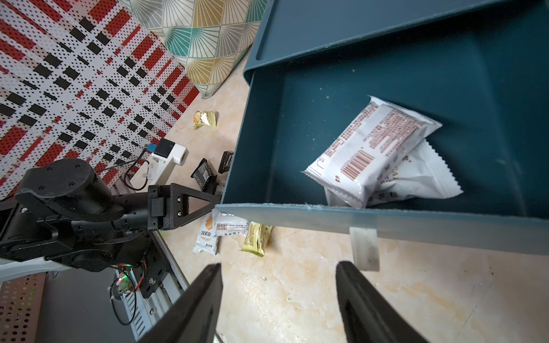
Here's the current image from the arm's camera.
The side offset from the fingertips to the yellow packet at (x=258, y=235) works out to 3 centimeters left.
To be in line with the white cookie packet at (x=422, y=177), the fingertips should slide 10 centimeters right.
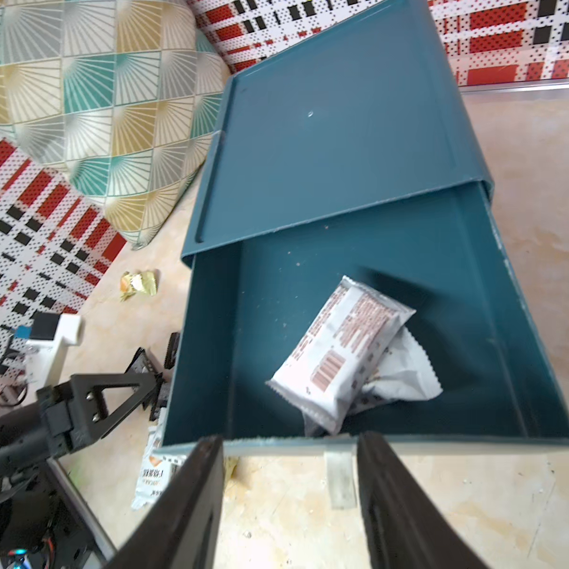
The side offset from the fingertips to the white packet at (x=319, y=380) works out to 2 centimeters right.
